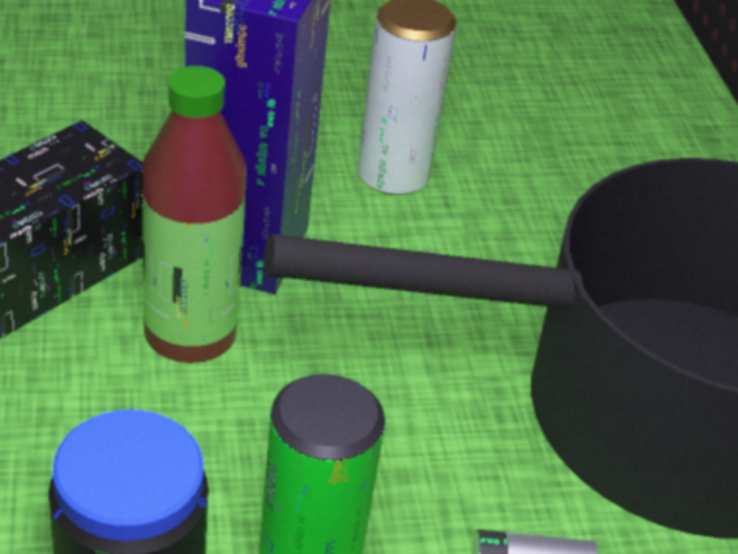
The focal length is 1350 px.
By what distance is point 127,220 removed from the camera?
0.849m

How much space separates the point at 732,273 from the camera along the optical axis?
34.63 inches

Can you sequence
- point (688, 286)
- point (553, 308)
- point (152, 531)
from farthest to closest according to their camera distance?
point (688, 286), point (553, 308), point (152, 531)

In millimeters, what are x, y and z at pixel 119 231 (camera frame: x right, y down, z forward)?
(-158, -29, 849)

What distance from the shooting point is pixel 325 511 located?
2.055 feet

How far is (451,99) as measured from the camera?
1.059m

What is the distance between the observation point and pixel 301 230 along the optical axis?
2.959 feet

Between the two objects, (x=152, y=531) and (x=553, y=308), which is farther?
(x=553, y=308)

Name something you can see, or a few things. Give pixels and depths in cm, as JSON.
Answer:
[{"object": "can", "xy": [404, 94], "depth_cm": 90.0}, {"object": "pot", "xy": [710, 309], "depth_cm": 89.9}, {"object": "box", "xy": [36, 227], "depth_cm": 78.5}]

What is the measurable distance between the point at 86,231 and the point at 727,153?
19.61 inches

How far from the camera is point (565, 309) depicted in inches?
29.56

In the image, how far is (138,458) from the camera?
0.623 metres

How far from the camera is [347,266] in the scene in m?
0.695

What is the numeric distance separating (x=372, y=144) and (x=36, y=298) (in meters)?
0.260

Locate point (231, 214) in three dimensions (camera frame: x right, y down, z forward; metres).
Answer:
(-0.077, -0.035, 0.753)

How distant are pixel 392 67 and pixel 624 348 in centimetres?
27.8

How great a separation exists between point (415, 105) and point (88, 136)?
0.218 m
